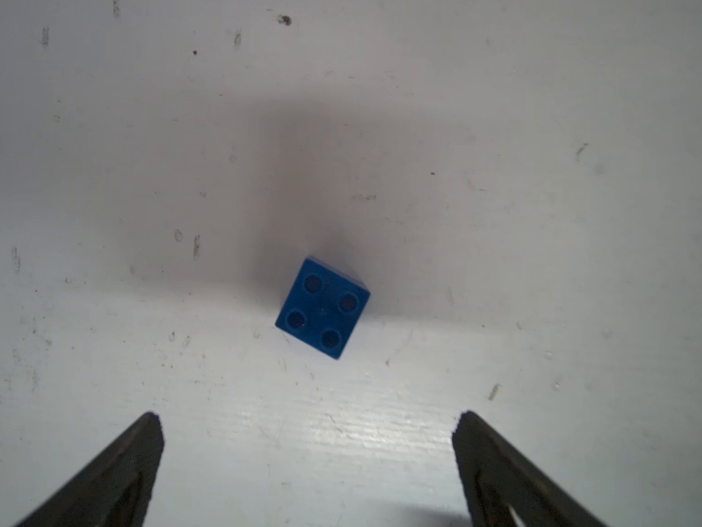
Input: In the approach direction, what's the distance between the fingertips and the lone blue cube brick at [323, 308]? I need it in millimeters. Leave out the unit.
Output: 45
